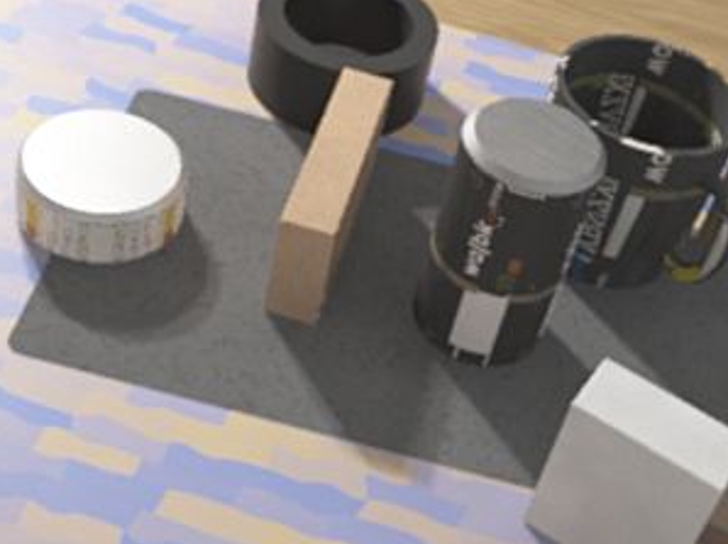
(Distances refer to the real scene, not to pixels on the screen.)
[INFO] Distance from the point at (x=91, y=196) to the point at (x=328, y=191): 11 cm
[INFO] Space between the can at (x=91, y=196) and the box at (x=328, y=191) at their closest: 6 cm
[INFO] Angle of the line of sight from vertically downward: 46°
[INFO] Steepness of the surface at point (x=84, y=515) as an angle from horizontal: 0°
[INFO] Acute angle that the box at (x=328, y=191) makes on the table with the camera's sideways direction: 77°
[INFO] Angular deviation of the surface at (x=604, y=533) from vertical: 0°
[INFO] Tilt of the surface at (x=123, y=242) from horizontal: 90°
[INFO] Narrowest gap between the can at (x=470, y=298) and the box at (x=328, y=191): 4 cm
